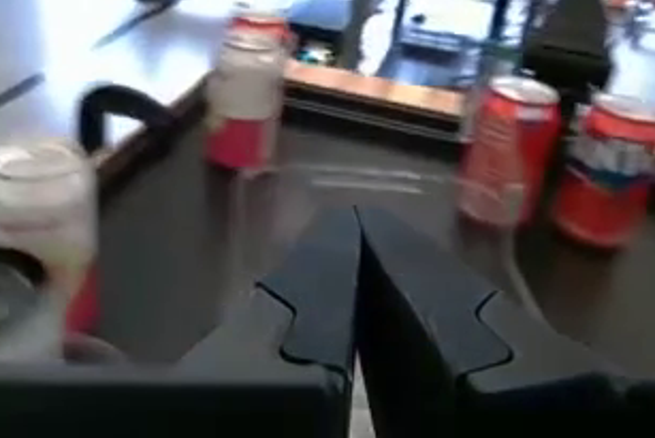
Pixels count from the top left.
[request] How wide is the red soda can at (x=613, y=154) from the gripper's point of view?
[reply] 6.7 centimetres
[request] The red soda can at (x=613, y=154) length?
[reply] 12.9 centimetres
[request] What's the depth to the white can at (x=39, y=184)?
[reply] 38.6 centimetres
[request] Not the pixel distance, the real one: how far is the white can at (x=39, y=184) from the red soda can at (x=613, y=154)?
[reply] 43.9 centimetres
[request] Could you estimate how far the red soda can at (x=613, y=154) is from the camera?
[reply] 56.0 centimetres
